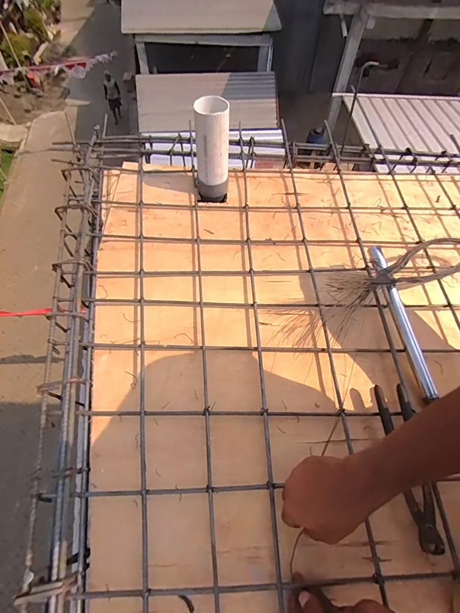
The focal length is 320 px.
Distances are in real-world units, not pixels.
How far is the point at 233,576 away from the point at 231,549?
0.094ft

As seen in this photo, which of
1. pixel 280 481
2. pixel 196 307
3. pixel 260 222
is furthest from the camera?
pixel 260 222

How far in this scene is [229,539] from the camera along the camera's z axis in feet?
1.46

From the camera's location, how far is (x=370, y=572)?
430mm

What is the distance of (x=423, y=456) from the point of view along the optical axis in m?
0.34

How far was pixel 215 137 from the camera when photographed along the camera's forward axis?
718 mm

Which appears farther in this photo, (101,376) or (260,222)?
(260,222)

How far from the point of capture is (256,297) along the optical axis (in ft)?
2.19

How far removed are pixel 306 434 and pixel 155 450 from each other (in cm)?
24.7

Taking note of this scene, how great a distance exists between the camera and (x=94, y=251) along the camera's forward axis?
72.2 centimetres

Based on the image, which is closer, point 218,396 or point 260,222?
point 218,396

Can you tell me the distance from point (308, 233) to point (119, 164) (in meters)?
0.57

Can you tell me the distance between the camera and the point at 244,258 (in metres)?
0.73

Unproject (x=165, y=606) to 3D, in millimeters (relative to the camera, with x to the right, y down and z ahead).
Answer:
(-83, 387, 409)

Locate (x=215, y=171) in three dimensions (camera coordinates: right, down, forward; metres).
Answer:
(-0.035, -0.332, 0.782)

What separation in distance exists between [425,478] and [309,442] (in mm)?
198

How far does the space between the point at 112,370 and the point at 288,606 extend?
1.403 ft

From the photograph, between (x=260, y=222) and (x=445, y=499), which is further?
(x=260, y=222)

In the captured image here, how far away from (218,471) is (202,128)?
0.68m

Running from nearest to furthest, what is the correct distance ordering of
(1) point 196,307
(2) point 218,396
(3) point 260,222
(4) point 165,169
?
(2) point 218,396, (1) point 196,307, (3) point 260,222, (4) point 165,169

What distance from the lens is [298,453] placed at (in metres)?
0.51

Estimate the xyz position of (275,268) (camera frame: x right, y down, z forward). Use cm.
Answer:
(10.3, -8.6, 71.6)

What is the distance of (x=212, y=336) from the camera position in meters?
0.62
